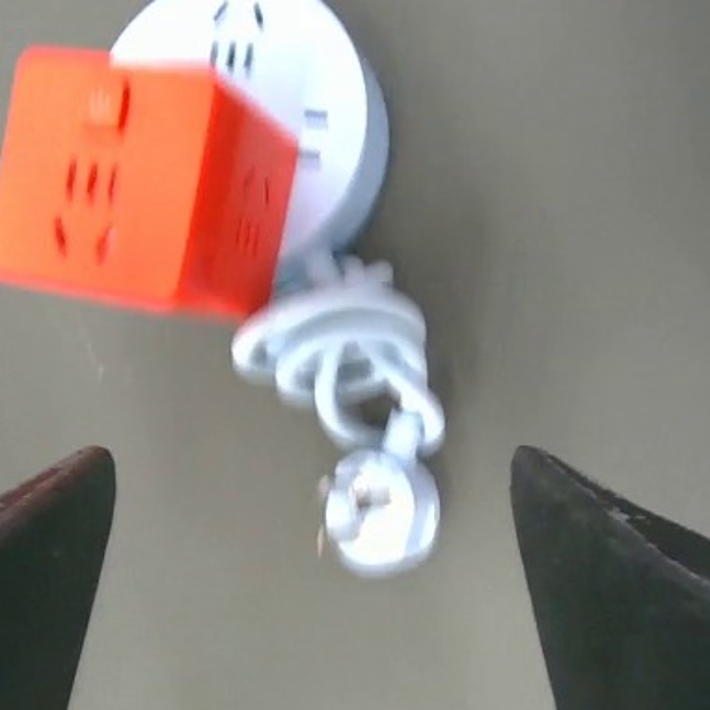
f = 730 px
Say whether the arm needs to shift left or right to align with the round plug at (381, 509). right
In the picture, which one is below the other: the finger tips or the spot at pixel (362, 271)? the finger tips
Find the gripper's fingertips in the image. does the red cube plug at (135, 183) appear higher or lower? higher
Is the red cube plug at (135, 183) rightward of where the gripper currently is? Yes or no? no
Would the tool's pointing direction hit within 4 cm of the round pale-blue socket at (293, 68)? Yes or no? yes
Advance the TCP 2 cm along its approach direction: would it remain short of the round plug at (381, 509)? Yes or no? yes
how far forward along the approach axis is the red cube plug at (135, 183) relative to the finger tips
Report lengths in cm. 6.6 cm
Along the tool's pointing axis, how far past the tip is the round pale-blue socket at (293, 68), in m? 0.131 m
